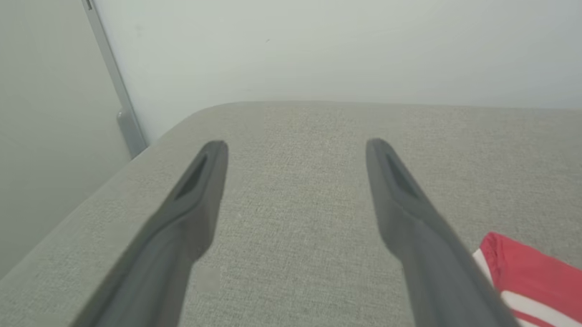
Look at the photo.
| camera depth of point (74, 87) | 761 mm |
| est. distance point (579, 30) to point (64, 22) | 957 mm |
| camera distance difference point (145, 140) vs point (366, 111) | 520 mm |
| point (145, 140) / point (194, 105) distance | 232 mm |
